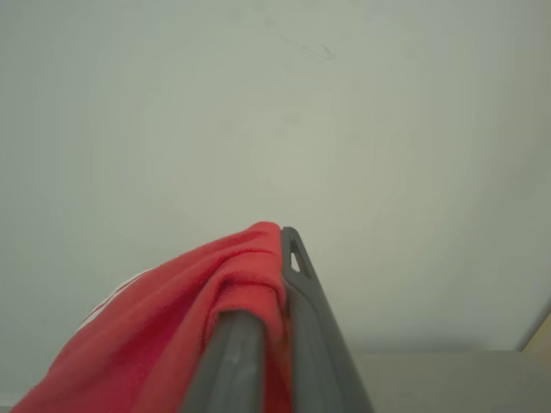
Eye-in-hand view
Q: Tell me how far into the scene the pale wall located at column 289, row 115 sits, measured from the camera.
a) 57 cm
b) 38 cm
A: b
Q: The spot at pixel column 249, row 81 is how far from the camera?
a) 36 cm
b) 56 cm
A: a
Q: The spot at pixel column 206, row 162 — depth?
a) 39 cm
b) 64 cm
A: a
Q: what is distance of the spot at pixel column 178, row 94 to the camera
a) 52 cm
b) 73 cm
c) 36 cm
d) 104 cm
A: c
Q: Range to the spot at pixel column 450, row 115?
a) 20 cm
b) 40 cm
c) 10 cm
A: b
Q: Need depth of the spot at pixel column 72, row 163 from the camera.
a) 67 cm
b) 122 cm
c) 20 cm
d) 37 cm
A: d
